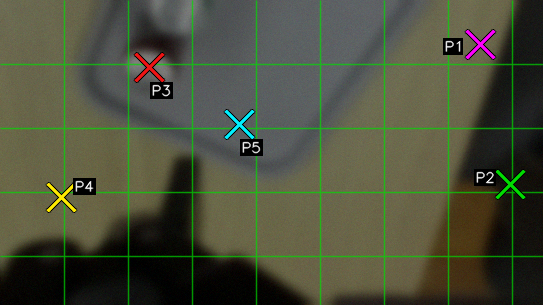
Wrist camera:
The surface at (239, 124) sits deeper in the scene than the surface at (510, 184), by 537 mm.
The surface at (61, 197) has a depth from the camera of 778 mm.
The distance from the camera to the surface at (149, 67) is 523 mm.
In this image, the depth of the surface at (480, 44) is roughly 615 mm.
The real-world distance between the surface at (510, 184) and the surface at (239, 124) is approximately 550 mm.
